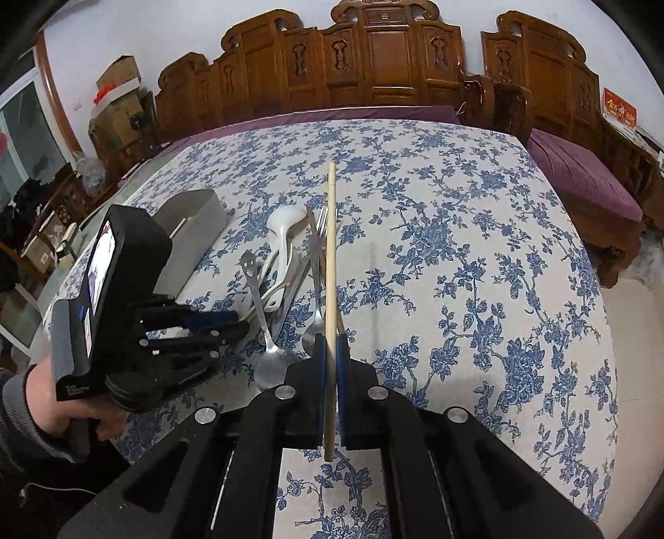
how much behind the point at 455,404 is the point at 327,138
In centimetres, please. Round it. Just the number. 35
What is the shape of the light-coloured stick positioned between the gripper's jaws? The stick is long, thin and straight.
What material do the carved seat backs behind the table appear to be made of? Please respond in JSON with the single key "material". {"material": "wood"}
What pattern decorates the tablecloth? The tablecloth bears a blue floral pattern on a pale background.
How much further away from here is the point at 325,139 than the point at 415,265? In centimetres, please. Round it. Just the number. 26
Please determine how far apart the point at 265,166 and the pale chopstick located at 331,249 are. In centimetres, please. Round it. Just the number. 41
Do you think the point at 265,166 or the pale chopstick located at 331,249 is closer to the camera? pale chopstick located at 331,249
